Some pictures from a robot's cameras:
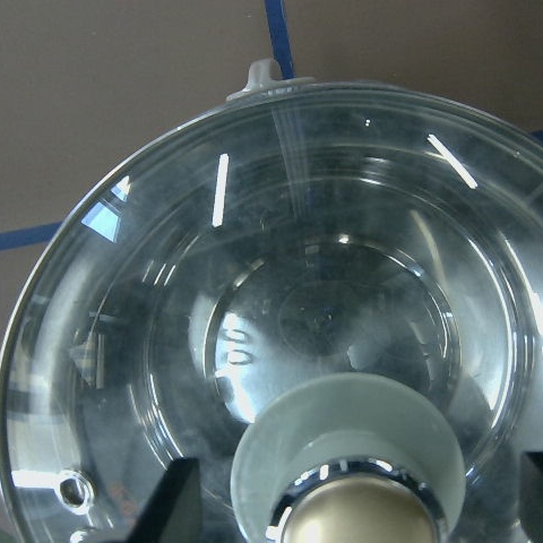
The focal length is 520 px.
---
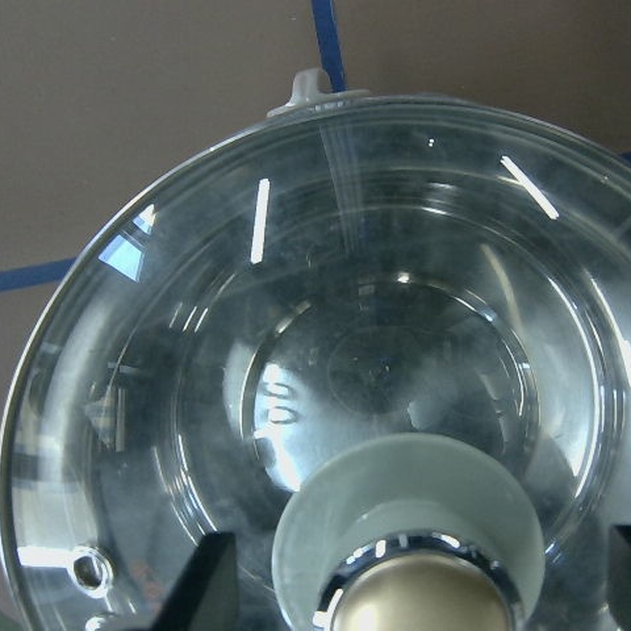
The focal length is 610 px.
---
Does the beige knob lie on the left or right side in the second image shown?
right
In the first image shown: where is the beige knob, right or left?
right
